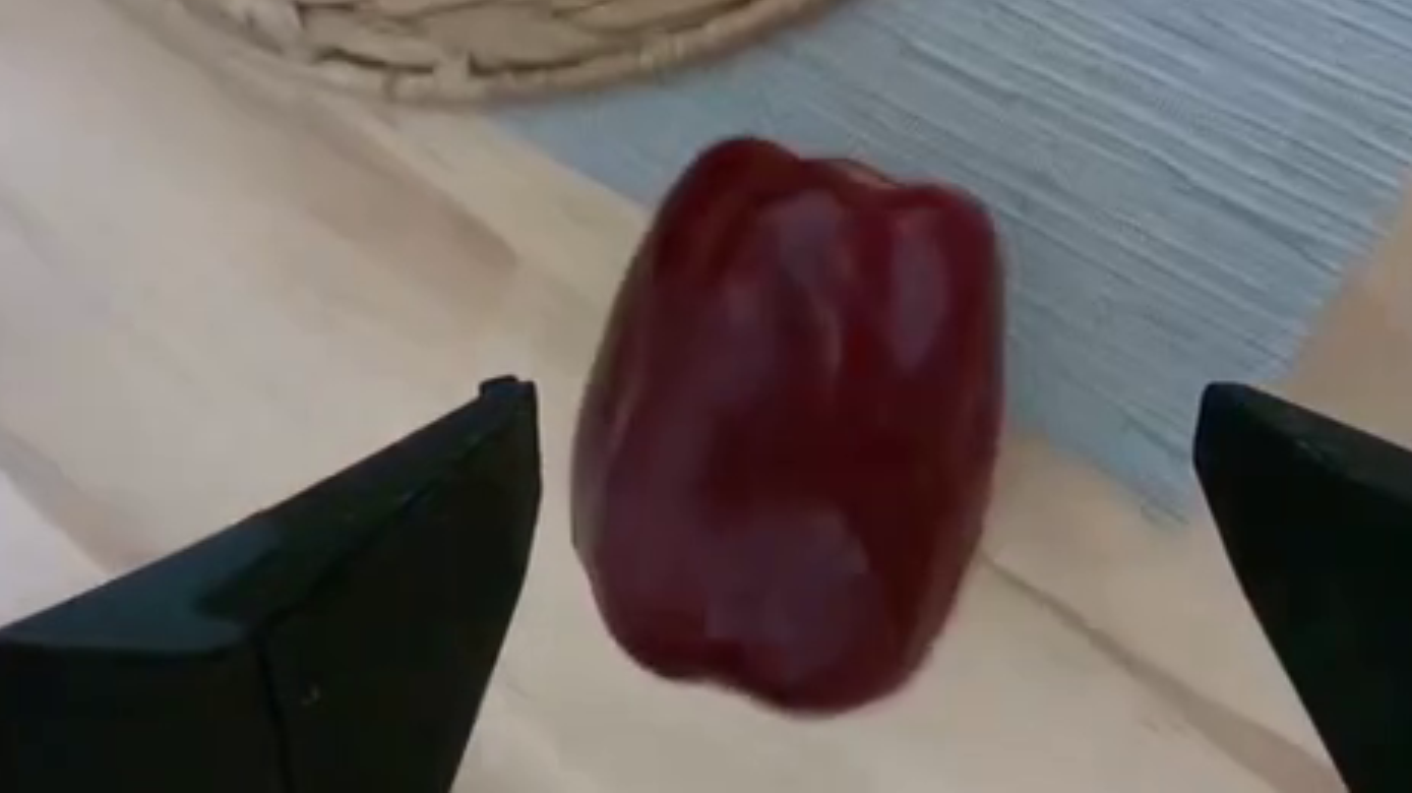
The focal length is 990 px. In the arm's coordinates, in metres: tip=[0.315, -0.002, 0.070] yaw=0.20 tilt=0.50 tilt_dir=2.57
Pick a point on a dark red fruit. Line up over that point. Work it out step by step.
Dark red fruit: pixel (794, 422)
Where the gripper would land: (943, 385)
Error right in the image ≈ -0.019 m
Error up in the image ≈ -0.005 m
Image right, in the arm's axes = (cos(yaw), sin(yaw)) = (cos(0.20), sin(0.20)) = (0.980, 0.199)
Image up, in the arm's axes = (-sin(yaw), cos(yaw)) = (-0.199, 0.980)
Move = error right × image right + error up × image up = -0.019 × (0.980, 0.199) + (-0.005) × (-0.199, 0.980) = (-0.018, -0.009) m
New position = tip + move = (0.315, -0.002) + (-0.018, -0.009) = (0.297, -0.011) m
Distance to move = √((-0.018)² + (-0.009)²) = 0.02012 m
Already lined up (within 0.02 m)? 0.02012 ≥ 0.02, so no
